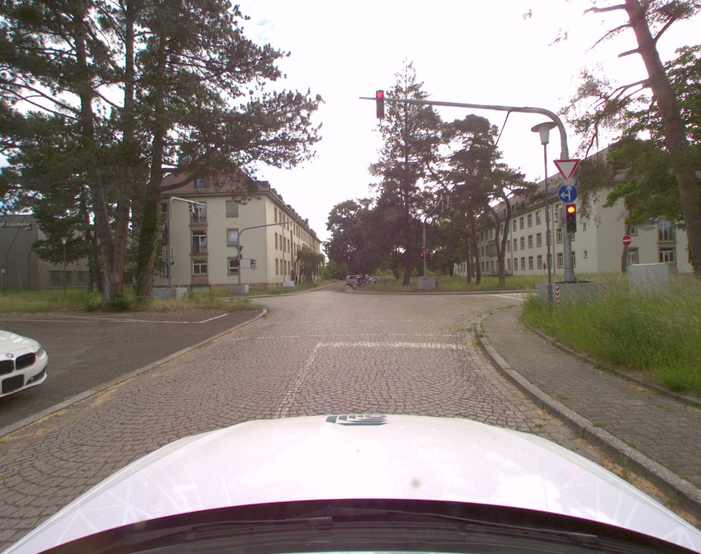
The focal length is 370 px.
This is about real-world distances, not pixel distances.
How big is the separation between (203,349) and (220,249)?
127 feet

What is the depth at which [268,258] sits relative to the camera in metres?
45.5

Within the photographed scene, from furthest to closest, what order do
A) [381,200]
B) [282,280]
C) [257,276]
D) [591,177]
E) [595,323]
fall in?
1. [282,280]
2. [257,276]
3. [381,200]
4. [591,177]
5. [595,323]

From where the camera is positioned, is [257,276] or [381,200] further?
[257,276]

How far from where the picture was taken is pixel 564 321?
784 centimetres

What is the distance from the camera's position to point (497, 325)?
10.5 m

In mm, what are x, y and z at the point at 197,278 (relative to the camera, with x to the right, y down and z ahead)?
(-18650, 222, 45037)

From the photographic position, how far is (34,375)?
15.8 feet

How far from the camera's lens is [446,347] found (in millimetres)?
8008

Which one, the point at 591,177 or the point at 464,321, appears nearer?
the point at 464,321

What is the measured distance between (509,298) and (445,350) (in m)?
16.6

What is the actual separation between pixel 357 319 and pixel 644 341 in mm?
8631

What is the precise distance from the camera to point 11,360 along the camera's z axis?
4.65 m

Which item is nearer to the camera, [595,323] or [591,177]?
[595,323]

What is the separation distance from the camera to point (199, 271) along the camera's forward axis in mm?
45205

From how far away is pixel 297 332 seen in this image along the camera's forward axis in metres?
10.2

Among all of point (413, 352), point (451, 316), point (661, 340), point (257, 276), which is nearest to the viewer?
point (661, 340)

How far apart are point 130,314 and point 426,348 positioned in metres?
13.0

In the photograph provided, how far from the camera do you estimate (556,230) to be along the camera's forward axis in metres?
53.7

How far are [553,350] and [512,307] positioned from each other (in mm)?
9877

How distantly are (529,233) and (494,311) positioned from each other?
5369cm

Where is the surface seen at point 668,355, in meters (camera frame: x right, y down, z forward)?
(4.22, 1.02, 4.89)

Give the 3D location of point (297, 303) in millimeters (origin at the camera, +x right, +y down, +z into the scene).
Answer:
(-3202, 1570, 22071)
